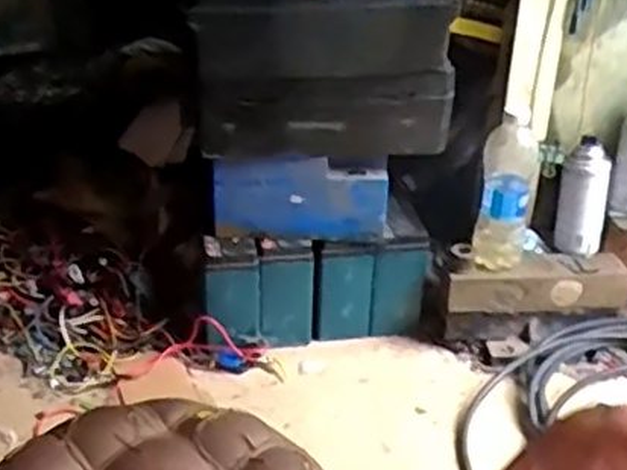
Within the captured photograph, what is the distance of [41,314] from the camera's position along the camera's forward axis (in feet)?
4.235

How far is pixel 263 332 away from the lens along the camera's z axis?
124.7 cm

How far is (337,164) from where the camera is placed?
1.168m

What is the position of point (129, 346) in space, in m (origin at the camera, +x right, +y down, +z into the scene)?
(-0.261, 0.159, 1.241)

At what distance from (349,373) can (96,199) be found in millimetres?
468

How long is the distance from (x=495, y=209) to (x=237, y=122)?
0.379 meters

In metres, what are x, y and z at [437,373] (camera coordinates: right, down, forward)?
(0.168, 0.189, 1.240)

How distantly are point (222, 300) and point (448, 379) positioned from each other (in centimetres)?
32.6

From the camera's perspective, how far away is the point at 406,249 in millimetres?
1257

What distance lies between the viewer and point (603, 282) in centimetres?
128.1

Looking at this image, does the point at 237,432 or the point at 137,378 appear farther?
the point at 137,378

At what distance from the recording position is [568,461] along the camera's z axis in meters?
0.329

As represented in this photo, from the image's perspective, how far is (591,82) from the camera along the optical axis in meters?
1.234

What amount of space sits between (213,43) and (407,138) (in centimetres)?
29.4

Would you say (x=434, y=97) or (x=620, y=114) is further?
(x=620, y=114)

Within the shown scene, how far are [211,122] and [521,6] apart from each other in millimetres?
430

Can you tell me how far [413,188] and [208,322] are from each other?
16.33 inches

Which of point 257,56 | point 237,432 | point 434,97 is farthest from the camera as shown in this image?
point 434,97

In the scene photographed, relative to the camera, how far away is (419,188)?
1.449m

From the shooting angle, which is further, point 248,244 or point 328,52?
point 248,244

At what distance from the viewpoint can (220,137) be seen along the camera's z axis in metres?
1.120

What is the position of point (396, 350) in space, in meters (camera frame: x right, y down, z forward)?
(0.118, 0.166, 1.295)

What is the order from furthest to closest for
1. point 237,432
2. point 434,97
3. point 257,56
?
point 434,97, point 257,56, point 237,432
